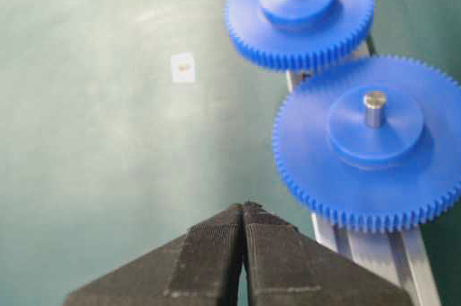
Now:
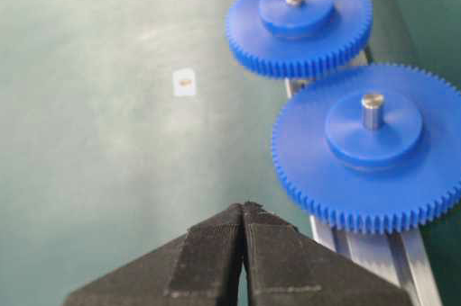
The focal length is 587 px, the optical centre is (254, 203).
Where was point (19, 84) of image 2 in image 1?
[15, 67]
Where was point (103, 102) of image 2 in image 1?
[101, 87]
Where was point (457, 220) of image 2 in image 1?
[456, 215]
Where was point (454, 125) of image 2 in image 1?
[455, 123]
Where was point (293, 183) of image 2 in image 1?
[295, 181]
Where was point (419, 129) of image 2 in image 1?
[420, 128]
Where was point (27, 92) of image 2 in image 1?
[24, 76]
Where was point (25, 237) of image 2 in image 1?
[27, 228]
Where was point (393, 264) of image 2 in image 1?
[394, 263]
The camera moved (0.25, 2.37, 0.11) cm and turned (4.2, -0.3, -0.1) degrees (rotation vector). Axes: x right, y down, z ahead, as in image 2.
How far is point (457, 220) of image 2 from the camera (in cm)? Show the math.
In image 1: (456, 215)
Lens distortion: small
With the camera's turn undone = (456, 215) rotated by (-4.2, 0.3, 0.1) degrees = (460, 259)
Shift in y = 259 − 220 = 39 px
Pixels from centre = 259 − 203 = 56 px
Depth = (focal length × move down − pixels from centre × move ahead) ÷ shift = (587 × 2.37 − 56 × 0.11) ÷ 39 = (1391.19 − 6.16) ÷ 39 = 1385.03 ÷ 39 = 35.5 cm
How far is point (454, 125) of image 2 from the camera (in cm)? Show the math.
In image 1: (455, 123)
Lens distortion: small
With the camera's turn undone = (455, 123) rotated by (-4.2, 0.3, 0.1) degrees = (457, 167)
Shift in y = 167 − 125 = 42 px
Pixels from centre = 167 − 203 = -36 px
Depth = (focal length × move down − pixels from centre × move ahead) ÷ shift = (587 × 2.37 − (-36) × 0.11) ÷ 42 = (1391.19 − (-3.96)) ÷ 42 = 1395.15 ÷ 42 = 33.2 cm
